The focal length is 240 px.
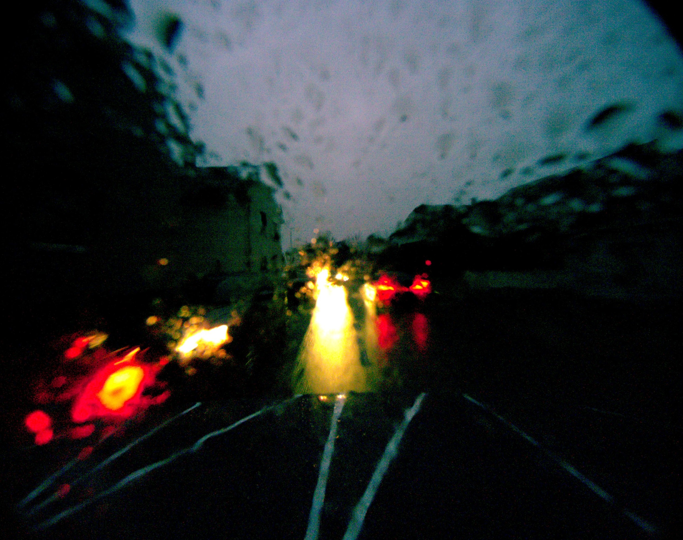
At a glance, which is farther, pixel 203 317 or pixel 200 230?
pixel 200 230

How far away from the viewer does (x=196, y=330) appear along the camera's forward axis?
2.94 meters

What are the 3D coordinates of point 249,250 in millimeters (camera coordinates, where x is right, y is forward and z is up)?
(-5025, 12914, 1203)

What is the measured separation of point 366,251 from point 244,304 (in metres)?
43.5

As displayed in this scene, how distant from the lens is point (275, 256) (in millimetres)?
18343

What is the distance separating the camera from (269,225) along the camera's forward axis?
1671cm

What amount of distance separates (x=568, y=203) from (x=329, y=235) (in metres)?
51.7

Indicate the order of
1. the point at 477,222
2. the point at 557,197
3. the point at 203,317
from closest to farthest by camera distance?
the point at 203,317 < the point at 557,197 < the point at 477,222

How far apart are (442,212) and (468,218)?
3.43 meters

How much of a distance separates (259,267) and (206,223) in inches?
142

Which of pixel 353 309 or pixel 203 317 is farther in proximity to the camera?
pixel 353 309

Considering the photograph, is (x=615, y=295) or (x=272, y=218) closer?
(x=615, y=295)

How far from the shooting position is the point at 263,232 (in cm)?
1593

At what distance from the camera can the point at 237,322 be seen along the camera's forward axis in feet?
10.8

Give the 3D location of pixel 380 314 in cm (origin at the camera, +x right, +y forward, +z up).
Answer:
(140, 900, -158)

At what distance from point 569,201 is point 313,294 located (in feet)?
59.2

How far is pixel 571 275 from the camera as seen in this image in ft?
31.8

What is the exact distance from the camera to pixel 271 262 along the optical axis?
17016 mm

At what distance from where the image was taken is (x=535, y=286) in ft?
32.6

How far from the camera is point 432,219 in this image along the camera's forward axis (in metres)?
32.0

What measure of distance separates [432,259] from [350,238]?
3502 centimetres

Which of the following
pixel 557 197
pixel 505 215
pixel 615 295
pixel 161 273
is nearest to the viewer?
pixel 161 273

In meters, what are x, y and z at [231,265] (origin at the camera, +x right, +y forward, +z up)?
(-6.03, 13.03, 0.41)
